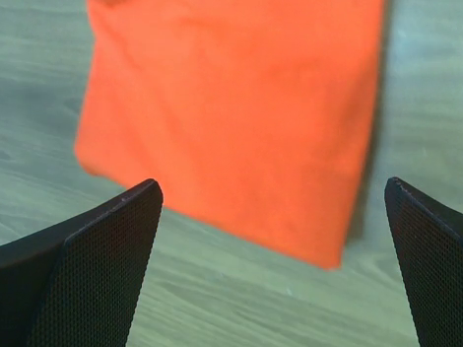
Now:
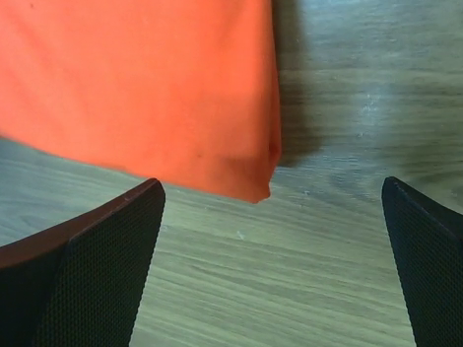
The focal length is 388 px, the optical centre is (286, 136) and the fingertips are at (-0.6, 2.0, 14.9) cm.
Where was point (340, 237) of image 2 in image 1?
[372, 305]
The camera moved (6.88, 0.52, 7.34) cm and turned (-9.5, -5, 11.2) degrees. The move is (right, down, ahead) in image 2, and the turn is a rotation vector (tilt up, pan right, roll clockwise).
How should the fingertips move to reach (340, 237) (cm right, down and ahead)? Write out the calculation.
Match in image 1: (372, 305)
Lens distortion: small
Corrected for the turn = (372, 305) rotated by (9.5, 5, -11.2) degrees = (427, 214)
Parallax in x = 427 - 340 = 87 px
Pixels from centre = 427 - 286 = 141 px
Depth = (focal length · move right - pixels from centre · move ahead) / parallax = (388 · 6.88 - 141 · 7.34) / 87 = (2669.44 - 1034.94) / 87 = 1634.5 / 87 = 18.8 cm
Right of the camera = (x - centre x) · depth / focal length = (340 - 286) · 18.8 / 388 = 2.6 cm
Down from the camera = (y - centre y) · depth / focal length = (237 - 136) · 18.8 / 388 = 4.9 cm
Offset = (right, down, depth) - fingertips = (2.6, 4.9, 18.8) - (-0.6, 2.0, 14.9) = (3.2, 2.9, 3.9) cm
Between the fingers? no
